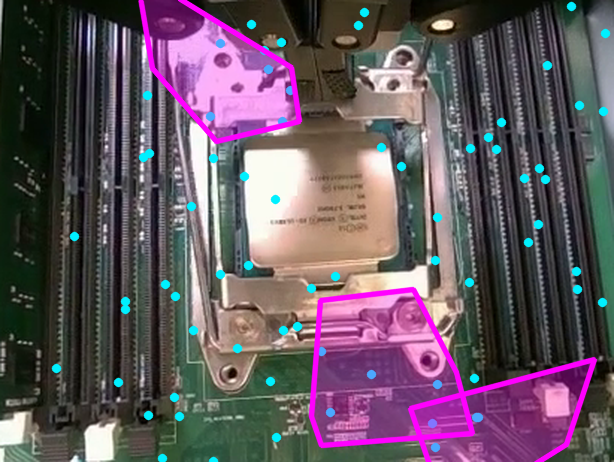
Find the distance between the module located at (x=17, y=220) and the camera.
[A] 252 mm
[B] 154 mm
B
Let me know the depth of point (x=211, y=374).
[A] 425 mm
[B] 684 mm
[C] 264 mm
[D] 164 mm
D
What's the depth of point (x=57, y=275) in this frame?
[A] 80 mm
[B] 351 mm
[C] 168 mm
C
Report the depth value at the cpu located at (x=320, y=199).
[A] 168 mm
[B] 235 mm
A
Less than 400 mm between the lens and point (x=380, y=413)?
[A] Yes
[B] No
A
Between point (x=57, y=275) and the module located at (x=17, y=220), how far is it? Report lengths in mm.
21 mm
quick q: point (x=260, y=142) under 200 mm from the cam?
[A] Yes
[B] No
A
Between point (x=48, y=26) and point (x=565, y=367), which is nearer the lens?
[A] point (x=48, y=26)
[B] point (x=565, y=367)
B
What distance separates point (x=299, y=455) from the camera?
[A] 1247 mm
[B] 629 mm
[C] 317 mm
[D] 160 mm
D
